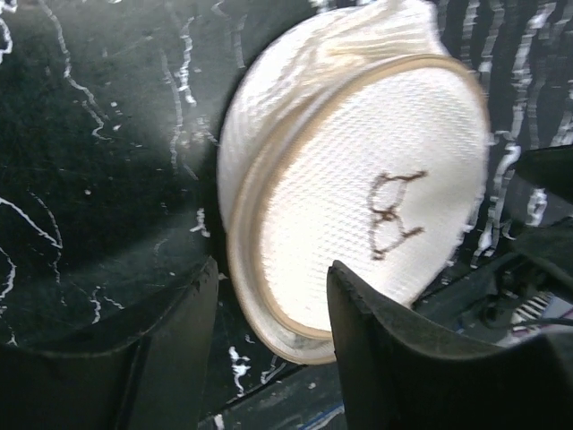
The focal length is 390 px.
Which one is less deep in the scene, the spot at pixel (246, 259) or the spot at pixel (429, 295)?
spot at pixel (246, 259)

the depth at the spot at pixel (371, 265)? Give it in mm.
225

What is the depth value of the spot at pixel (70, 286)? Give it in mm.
169

